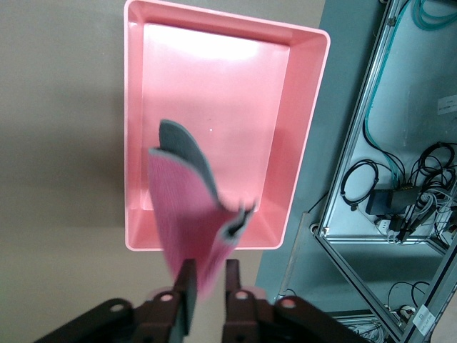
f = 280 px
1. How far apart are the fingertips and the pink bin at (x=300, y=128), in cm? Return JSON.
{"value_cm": 28.8}
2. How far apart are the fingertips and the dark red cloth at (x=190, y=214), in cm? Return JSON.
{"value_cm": 7.4}
